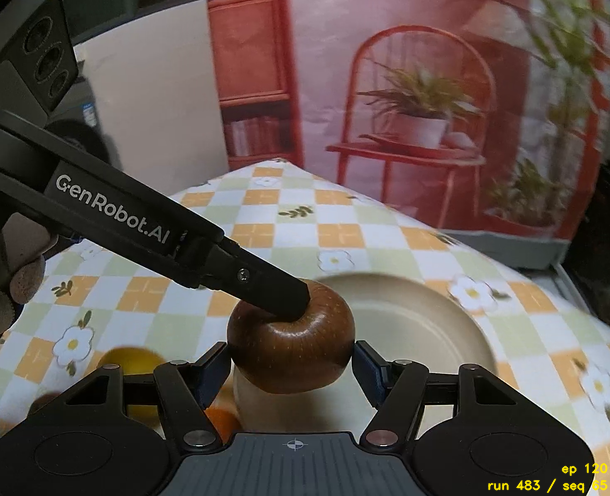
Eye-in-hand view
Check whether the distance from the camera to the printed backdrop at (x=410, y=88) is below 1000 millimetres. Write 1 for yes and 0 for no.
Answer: 1
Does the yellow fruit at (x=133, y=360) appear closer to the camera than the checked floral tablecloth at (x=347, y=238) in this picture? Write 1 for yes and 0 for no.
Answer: 1
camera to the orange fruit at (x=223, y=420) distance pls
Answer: 168 millimetres
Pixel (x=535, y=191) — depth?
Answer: 784 millimetres
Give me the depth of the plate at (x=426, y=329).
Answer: 246 millimetres
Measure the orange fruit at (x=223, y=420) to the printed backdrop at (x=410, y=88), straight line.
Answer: 790 millimetres
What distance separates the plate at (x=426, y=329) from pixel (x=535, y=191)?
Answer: 876 millimetres
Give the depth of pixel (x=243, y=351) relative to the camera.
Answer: 120 millimetres
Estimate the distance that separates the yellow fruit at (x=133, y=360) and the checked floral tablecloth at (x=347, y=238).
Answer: 274 millimetres
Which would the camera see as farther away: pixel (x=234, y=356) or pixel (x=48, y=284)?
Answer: Pixel (x=48, y=284)
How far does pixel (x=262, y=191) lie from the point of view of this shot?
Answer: 494 millimetres
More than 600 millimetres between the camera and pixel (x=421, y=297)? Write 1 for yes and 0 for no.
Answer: 0
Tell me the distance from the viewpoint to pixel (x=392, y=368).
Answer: 97 millimetres
